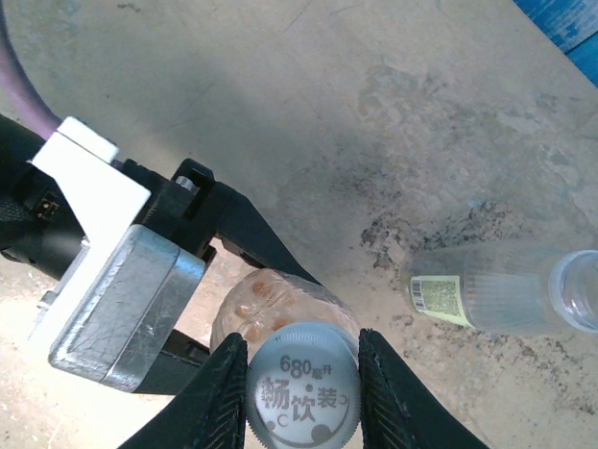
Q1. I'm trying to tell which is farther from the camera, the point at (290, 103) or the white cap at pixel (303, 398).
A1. point at (290, 103)

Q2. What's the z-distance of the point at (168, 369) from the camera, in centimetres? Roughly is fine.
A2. 16

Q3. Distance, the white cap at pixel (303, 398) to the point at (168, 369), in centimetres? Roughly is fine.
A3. 9

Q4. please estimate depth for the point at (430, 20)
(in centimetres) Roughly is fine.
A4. 41

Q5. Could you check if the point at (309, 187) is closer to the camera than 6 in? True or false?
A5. false

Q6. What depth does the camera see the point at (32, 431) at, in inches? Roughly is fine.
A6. 12

